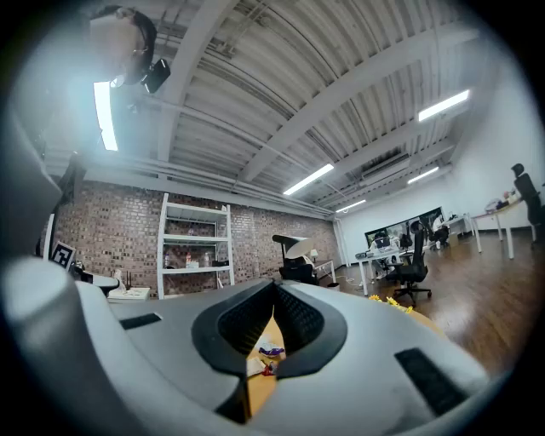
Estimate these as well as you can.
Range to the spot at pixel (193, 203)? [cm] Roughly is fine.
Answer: Roughly 255 centimetres from the viewpoint.
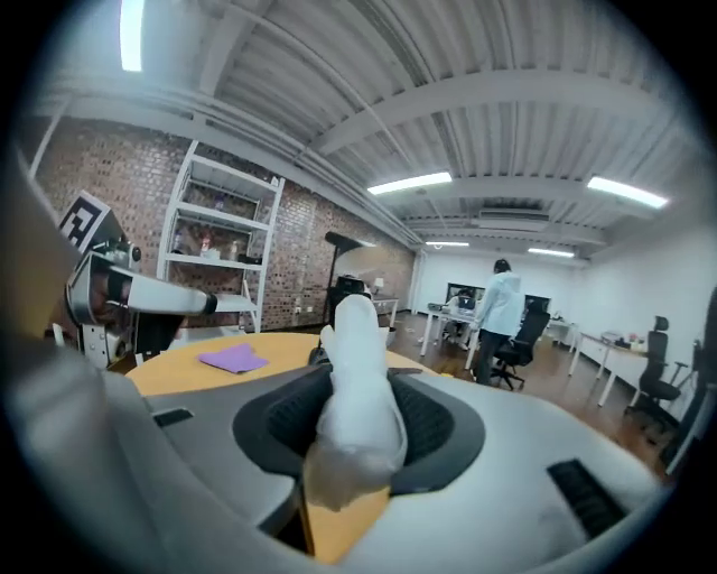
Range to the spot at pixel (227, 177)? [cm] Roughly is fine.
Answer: Roughly 135 centimetres from the viewpoint.
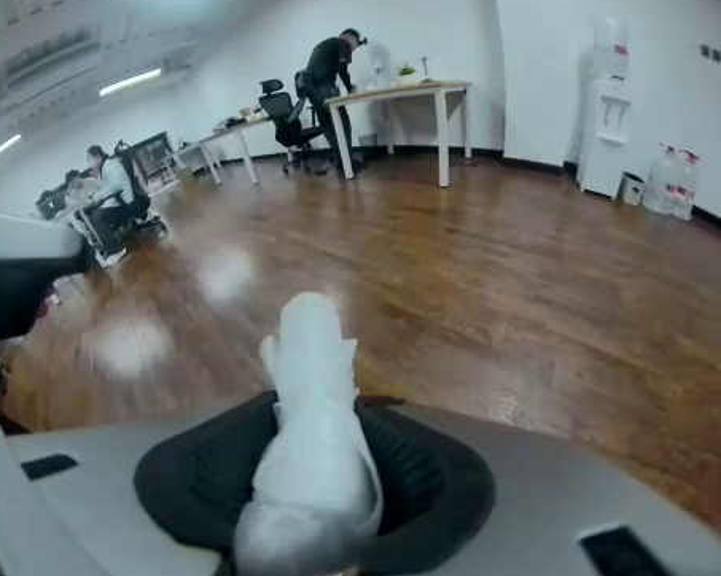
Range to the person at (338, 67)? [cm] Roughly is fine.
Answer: Roughly 176 centimetres from the viewpoint.
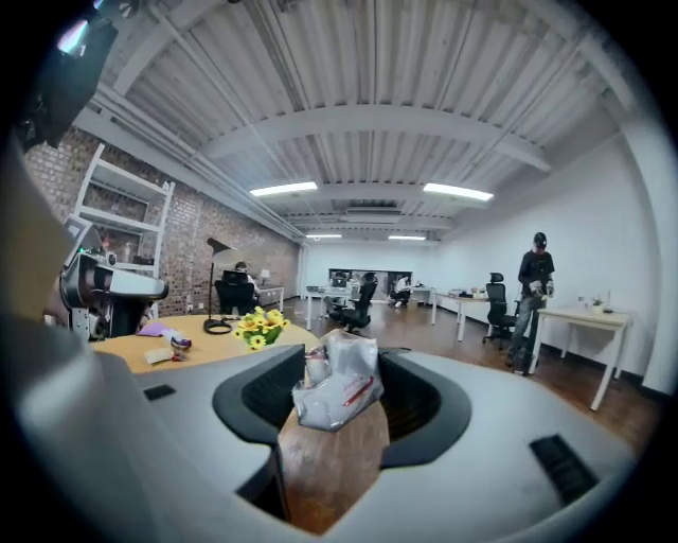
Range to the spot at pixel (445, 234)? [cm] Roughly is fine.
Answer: Roughly 489 centimetres from the viewpoint.
